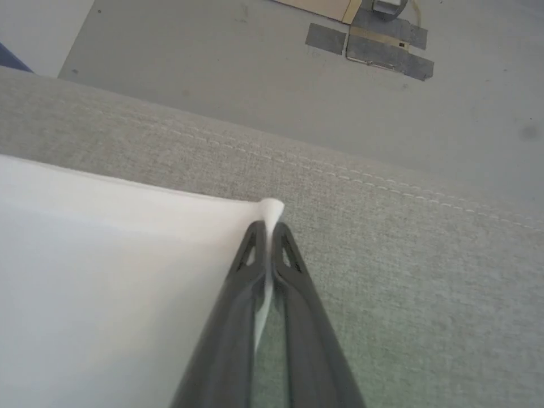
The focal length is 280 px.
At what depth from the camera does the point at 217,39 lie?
19.66 inches

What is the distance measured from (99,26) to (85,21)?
0.083ft

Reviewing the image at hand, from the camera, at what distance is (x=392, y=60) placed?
52.0cm

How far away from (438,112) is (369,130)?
13.7 cm

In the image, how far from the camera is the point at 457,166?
0.49 meters

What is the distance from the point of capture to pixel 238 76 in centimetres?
48.7

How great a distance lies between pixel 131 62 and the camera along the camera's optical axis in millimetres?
475

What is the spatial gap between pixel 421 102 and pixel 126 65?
1.734ft

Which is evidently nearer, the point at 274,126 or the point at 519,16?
the point at 274,126

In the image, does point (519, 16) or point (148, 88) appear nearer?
point (148, 88)

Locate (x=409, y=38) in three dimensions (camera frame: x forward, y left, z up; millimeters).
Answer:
(531, -259, 312)

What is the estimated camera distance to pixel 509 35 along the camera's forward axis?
56.3 cm

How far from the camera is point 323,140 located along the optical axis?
0.48 metres

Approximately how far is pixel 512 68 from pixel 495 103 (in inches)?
3.82

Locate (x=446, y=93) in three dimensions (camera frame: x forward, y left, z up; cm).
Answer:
(52.0, -31.8, 20.3)

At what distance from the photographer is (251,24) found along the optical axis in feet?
1.67
